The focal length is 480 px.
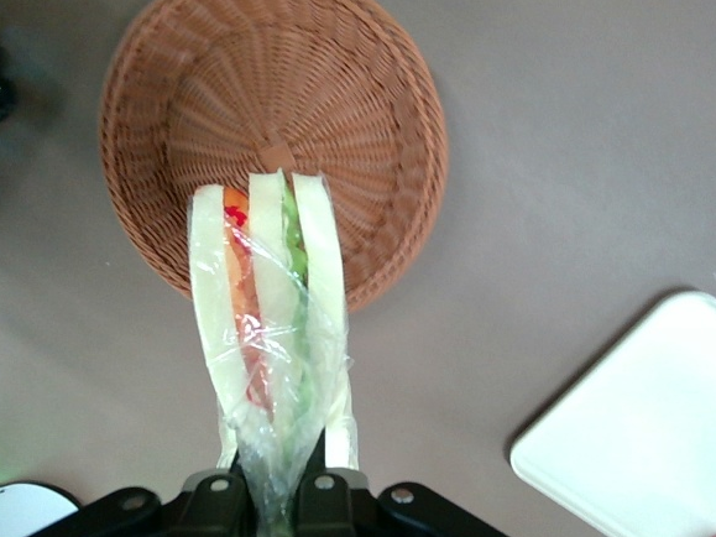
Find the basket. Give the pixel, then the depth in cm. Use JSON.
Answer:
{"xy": [322, 89], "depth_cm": 41.6}

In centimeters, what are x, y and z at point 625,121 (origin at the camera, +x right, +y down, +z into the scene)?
(23.0, -12.6, 42.0)

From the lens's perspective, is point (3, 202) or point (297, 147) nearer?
point (297, 147)

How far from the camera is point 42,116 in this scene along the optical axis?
0.455m

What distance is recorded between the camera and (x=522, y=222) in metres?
0.452

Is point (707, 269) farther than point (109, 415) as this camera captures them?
No

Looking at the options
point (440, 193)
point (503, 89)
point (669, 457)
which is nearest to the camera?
point (440, 193)

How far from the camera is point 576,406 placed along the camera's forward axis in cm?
50.5

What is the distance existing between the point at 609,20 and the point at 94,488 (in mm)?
752

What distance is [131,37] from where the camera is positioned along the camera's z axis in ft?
1.231

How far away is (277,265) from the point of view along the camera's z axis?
15.1 cm

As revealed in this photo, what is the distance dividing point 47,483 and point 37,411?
0.110 meters

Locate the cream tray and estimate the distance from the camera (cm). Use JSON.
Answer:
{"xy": [641, 448], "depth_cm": 51.5}

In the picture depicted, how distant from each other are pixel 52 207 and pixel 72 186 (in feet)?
0.111

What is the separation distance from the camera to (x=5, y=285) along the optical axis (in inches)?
20.25

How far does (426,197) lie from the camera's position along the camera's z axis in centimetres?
39.1

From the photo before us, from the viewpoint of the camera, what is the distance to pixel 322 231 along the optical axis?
0.531 ft

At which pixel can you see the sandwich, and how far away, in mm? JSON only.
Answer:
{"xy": [267, 338], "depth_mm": 141}

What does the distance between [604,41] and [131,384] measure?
581mm

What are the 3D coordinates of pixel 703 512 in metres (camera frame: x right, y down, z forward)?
(0.385, 0.273, 0.534)
